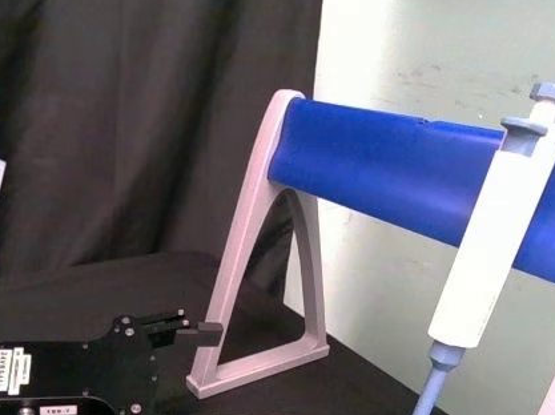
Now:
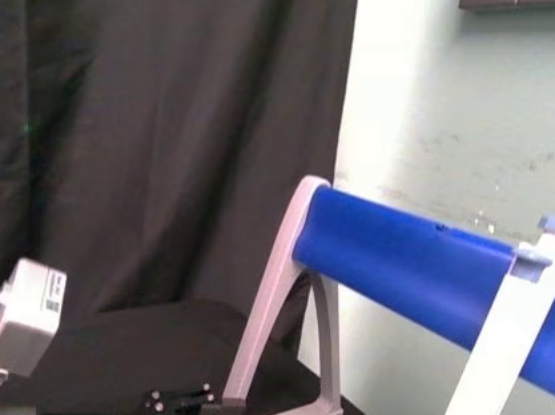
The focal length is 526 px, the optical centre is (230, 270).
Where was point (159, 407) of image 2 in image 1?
[129, 332]
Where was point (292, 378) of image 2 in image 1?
[276, 320]
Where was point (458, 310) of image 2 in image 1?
[444, 206]
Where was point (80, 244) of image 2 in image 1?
[49, 195]
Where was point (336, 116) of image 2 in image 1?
[311, 51]
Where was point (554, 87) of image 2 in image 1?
[537, 2]
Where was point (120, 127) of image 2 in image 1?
[83, 66]
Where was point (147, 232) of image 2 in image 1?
[118, 179]
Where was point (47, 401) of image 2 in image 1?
hidden
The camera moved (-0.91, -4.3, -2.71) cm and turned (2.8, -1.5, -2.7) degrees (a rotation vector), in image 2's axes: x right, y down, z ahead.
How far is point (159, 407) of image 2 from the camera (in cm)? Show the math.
Match in image 1: (129, 332)
Lens distortion: small
With the camera's turn undone = (129, 332) rotated by (-2.8, 1.5, 2.7) degrees = (139, 353)
Shift in y = 353 - 407 = -54 px
Pixels from centre = 353 - 270 = 83 px
Depth = (focal length · move down - pixels from centre · move ahead) / shift = (526 · (-4.3) - 83 · (-2.71)) / (-54) = (-2261.8 - (-224.93)) / (-54) = -2036.87 / (-54) = 37.7 cm
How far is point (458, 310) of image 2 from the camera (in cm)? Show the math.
Match in image 1: (444, 206)
Lens distortion: small
With the camera's turn undone = (444, 206) rotated by (-2.8, 1.5, 2.7) degrees = (461, 242)
Shift in y = 242 - 310 = -68 px
Pixels from centre = 242 - 270 = -28 px
Depth = (focal length · move down - pixels from centre · move ahead) / shift = (526 · (-4.3) - (-28) · (-2.71)) / (-68) = (-2261.8 - 75.88) / (-68) = -2337.68 / (-68) = 34.4 cm
